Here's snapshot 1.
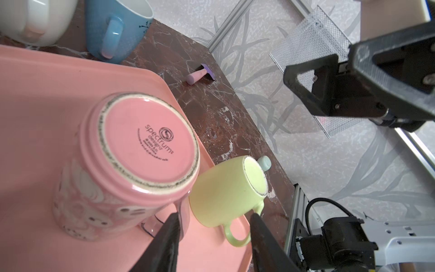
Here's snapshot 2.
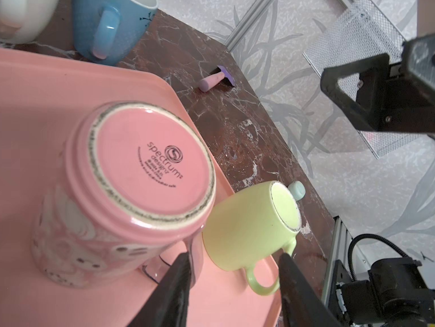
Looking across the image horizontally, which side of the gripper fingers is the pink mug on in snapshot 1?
Left

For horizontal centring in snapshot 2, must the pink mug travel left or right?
Right

